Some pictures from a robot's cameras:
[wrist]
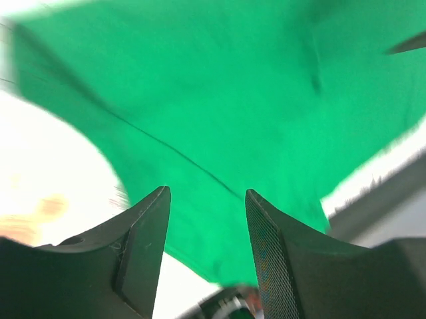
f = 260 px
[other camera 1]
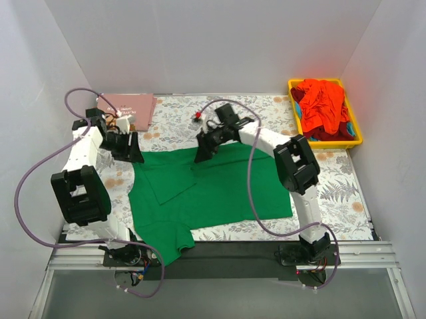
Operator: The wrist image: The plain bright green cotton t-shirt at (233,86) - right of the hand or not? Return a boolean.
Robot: true
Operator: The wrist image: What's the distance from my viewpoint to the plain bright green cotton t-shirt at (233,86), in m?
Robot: 0.257 m
